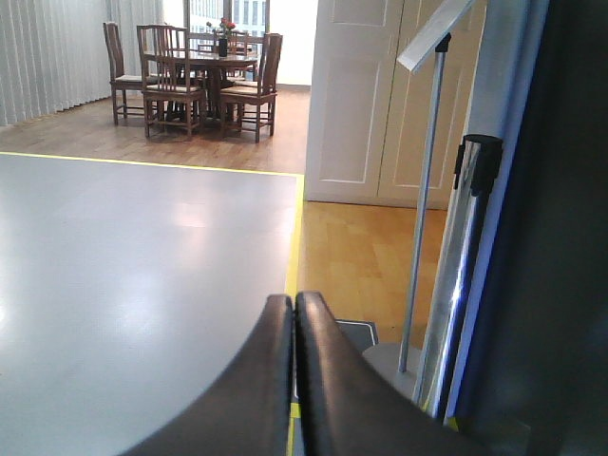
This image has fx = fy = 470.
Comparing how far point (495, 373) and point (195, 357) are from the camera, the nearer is point (495, 373).
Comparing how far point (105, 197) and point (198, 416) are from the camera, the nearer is point (198, 416).
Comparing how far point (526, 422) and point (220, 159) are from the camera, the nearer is point (526, 422).
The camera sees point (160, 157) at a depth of 3.9 m.
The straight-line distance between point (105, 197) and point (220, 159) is 1.1 m.
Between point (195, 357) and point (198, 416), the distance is 1.7 m.
